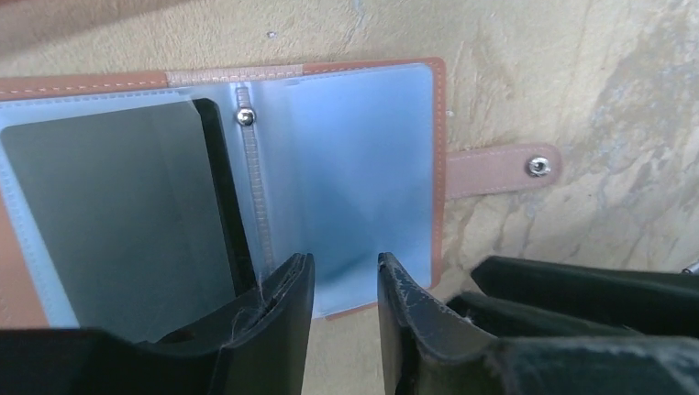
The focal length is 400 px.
Quick one: pixel (637, 182) or pixel (596, 312), which is farther out from the camera?
pixel (637, 182)
Quick one: pixel (603, 4) or pixel (696, 293), which is farther out from the camera?
pixel (603, 4)
Quick one: pixel (303, 167) or pixel (397, 304), which is farther out from the camera?
pixel (303, 167)
Quick one: depth of pixel (693, 109)? Roughly is fine.
234 millimetres
